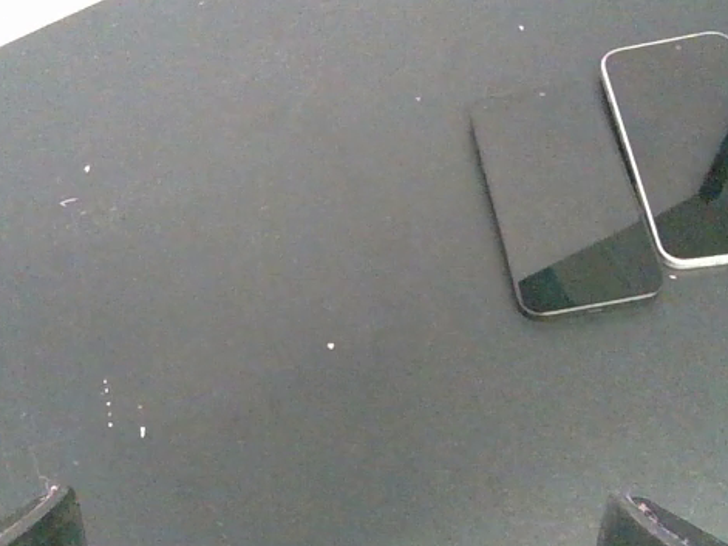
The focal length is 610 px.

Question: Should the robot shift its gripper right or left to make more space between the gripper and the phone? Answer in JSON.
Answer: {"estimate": "left"}

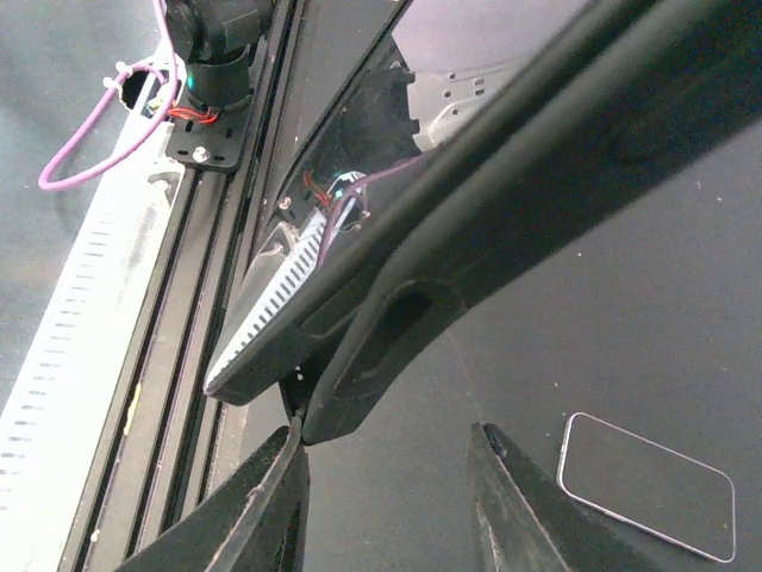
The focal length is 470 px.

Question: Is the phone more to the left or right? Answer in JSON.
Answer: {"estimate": "right"}

